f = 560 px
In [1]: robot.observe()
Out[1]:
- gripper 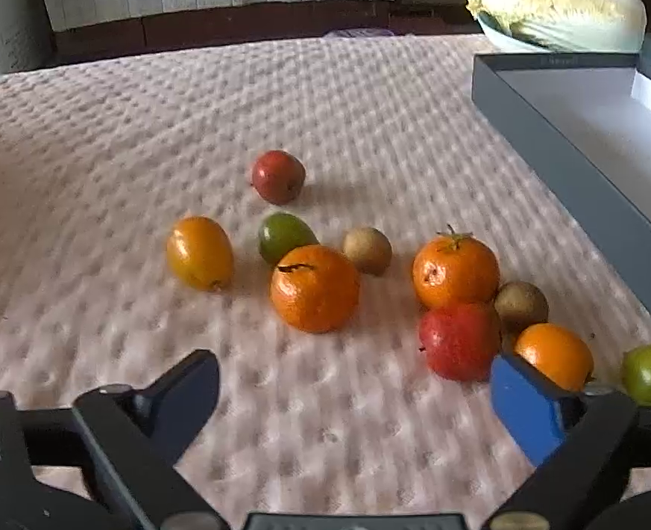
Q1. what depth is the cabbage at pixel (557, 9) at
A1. From where the picture was taken, the cabbage at pixel (557, 9) is about 48.6 cm away.

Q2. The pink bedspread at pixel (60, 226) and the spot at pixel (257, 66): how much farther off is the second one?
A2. Taking the pink bedspread at pixel (60, 226) as the reference, the spot at pixel (257, 66) is farther away by 18.4 cm.

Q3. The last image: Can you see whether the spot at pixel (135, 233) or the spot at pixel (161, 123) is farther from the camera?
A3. Ranking the spot at pixel (135, 233) and the spot at pixel (161, 123) by depth, the farther comes out as the spot at pixel (161, 123).

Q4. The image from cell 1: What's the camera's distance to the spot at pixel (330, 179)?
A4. The distance from the camera to the spot at pixel (330, 179) is 35.3 cm.

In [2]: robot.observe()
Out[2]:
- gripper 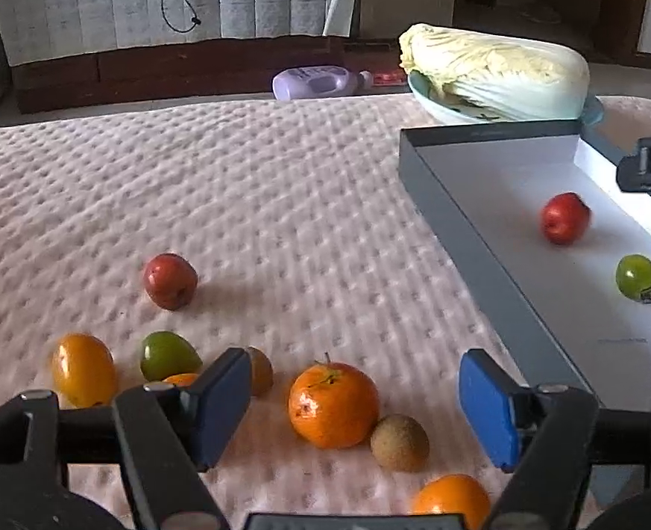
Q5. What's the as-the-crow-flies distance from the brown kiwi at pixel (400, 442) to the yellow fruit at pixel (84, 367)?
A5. From the brown kiwi at pixel (400, 442) to the yellow fruit at pixel (84, 367) it is 15.0 cm.

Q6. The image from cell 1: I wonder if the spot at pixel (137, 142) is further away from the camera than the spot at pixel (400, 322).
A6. Yes.

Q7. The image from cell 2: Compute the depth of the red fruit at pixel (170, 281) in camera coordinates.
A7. The range from the camera to the red fruit at pixel (170, 281) is 30.6 cm.

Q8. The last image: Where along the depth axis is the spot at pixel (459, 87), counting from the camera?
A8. The spot at pixel (459, 87) appears at a camera distance of 53.0 cm.

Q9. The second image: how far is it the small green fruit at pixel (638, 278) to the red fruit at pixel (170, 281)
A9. A straight line from the small green fruit at pixel (638, 278) to the red fruit at pixel (170, 281) would be 27.9 cm long.

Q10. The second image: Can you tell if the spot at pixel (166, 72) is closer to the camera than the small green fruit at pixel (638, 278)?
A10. No.

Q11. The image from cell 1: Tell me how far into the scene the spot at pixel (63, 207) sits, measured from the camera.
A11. The spot at pixel (63, 207) sits 33.4 cm from the camera.

